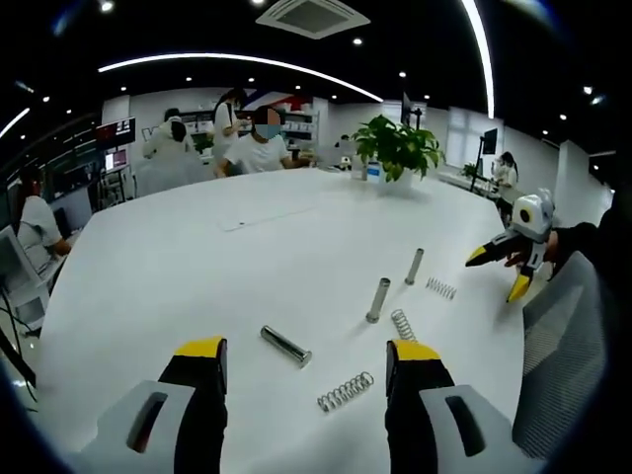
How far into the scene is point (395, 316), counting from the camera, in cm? Its depth is about 23 cm.
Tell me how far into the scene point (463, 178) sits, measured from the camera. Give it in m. Point (463, 178) sits about 3.01 m away.
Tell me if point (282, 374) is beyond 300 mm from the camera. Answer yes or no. no
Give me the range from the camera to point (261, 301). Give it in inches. The camera is 10 in from point (261, 301).
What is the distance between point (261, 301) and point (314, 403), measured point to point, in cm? Roughly 14 cm in a straight line.
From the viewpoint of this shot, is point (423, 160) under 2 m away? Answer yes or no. yes
